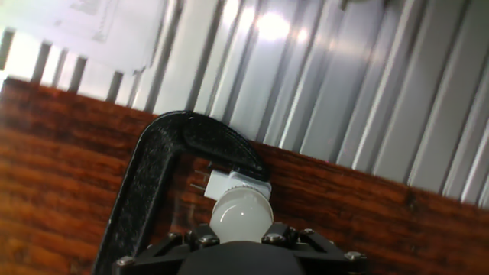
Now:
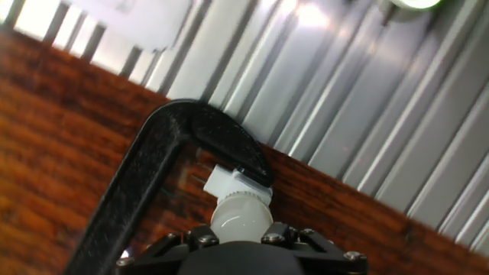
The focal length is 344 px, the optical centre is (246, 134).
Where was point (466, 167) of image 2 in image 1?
[453, 127]
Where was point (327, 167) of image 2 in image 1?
[318, 153]
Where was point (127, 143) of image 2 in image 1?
[123, 164]
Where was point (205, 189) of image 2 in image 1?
[205, 195]
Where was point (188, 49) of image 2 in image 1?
[166, 65]
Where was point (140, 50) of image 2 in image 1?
[121, 74]
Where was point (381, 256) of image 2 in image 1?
[390, 230]
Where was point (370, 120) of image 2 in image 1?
[350, 99]
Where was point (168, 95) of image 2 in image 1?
[155, 112]
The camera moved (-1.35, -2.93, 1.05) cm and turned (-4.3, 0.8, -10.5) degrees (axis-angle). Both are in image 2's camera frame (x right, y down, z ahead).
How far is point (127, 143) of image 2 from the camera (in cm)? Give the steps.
In image 1: (123, 164)
Lens distortion: small
Corrected for the turn = (123, 164) rotated by (4.3, -0.8, 10.5) degrees = (117, 115)
Shift in y = 115 - 143 = -28 px
Pixels from centre = 115 - 134 = -19 px
Depth = (focal length * move down - pixels from centre * move ahead) / shift = (344 * (-2.93) - (-19) * 1.05) / (-28) = (-1007.92 - (-19.95)) / (-28) = -987.97 / (-28) = 35.3 cm
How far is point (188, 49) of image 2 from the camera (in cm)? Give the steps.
In image 1: (166, 65)
Lens distortion: small
Corrected for the turn = (166, 65) rotated by (4.3, -0.8, 10.5) degrees = (176, 23)
Shift in y = 23 - 49 = -26 px
Pixels from centre = 23 - 134 = -111 px
Depth = (focal length * move down - pixels from centre * move ahead) / shift = (344 * (-2.93) - (-111) * 1.05) / (-26) = (-1007.92 - (-116.55)) / (-26) = -891.37 / (-26) = 34.3 cm
